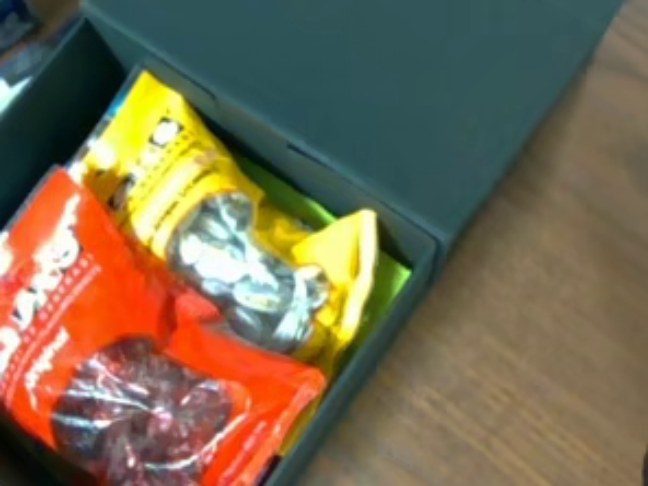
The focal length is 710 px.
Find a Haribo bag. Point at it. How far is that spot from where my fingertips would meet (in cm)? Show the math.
Where the fingertips would meet: pixel (298, 476), depth ≈ 9.5 cm
Haribo bag: pixel (79, 342), depth ≈ 29.3 cm
Ahead = object depth − fingertip depth = 29.3 − 9.5 = 19.8 cm
Right of the fingertips ≈ -9.1 cm
Down from the fingertips ≈ 1.8 cm
Straight-line distance = √(ahead² + right² + down²) = √(19.8² + (-9.1)² + 1.8²) = 21.9 cm
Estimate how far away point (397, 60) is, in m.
0.336
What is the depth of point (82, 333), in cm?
29.3
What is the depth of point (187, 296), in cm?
31.2
